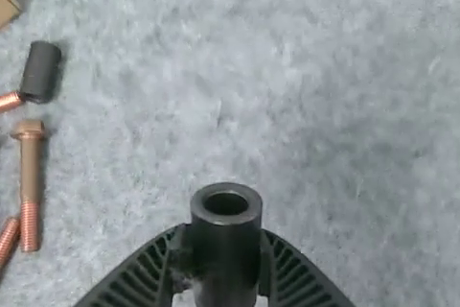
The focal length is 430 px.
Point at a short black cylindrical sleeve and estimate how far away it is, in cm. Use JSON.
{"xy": [225, 266], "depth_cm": 11.0}
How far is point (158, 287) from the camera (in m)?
0.100
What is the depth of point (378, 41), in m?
0.251
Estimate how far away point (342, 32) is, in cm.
25.5
